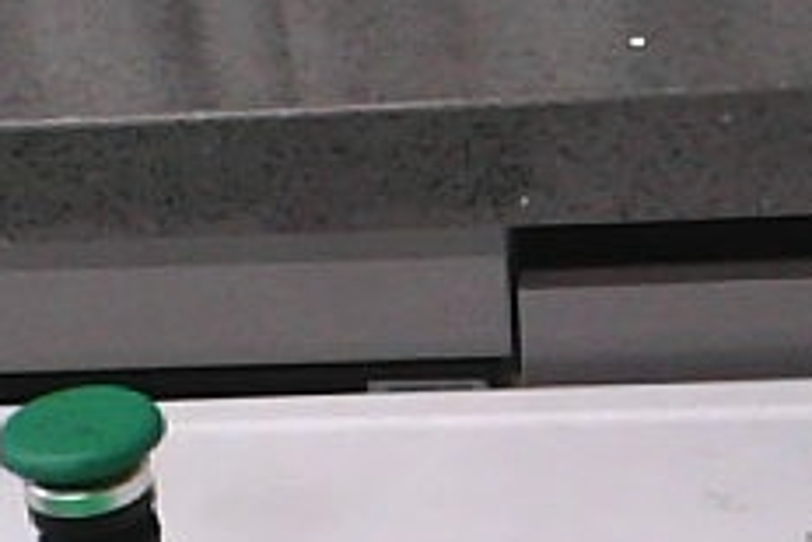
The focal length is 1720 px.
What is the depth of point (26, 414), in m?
0.400
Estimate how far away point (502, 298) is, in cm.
55.1
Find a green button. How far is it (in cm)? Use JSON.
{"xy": [82, 435], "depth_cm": 38.6}
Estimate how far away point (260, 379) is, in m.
0.576
